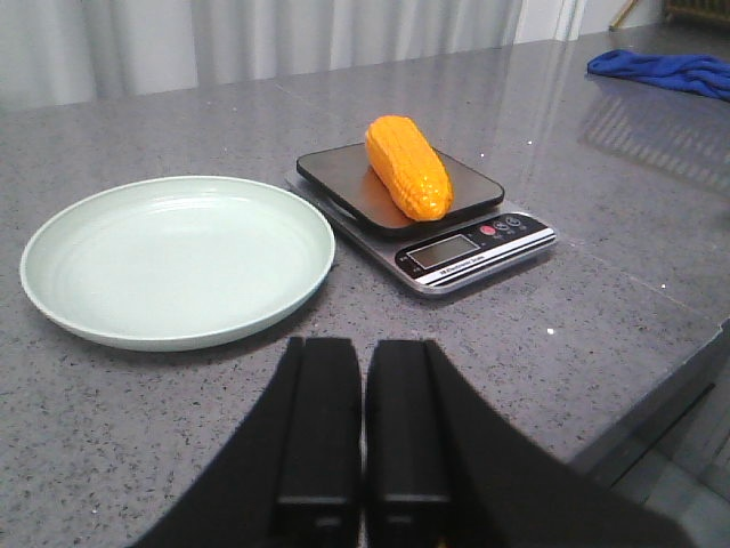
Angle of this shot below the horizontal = 35°
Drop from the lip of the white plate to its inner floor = 22 mm
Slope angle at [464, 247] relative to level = 2°
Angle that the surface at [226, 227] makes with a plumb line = 86°
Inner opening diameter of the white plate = 192 mm
